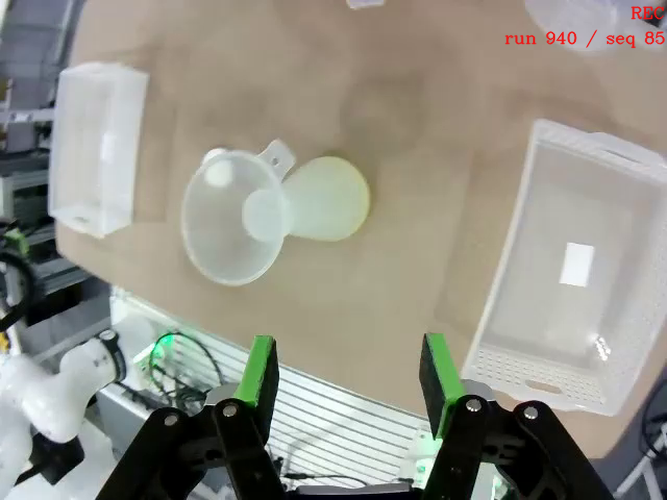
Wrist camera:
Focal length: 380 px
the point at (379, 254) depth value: 47.0 cm
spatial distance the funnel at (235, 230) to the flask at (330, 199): 15.2 cm
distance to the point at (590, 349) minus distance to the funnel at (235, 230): 7.3 cm
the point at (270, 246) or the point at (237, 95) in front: the point at (270, 246)
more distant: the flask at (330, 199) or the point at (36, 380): the point at (36, 380)
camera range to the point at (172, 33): 50.4 cm
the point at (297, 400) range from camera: 74.0 cm
